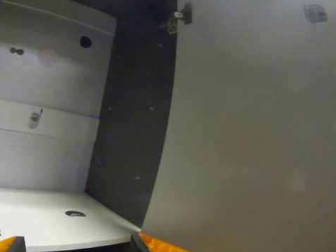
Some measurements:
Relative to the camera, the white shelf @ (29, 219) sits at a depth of 32.3 cm.
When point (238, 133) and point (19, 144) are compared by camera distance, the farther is point (19, 144).
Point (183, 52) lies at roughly 42.3 cm from the camera.
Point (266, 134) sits 29.5 cm from the camera.
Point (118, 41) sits 61.6 cm from the camera.
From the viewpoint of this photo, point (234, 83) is 34.1 cm away.
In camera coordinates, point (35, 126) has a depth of 47.4 cm.
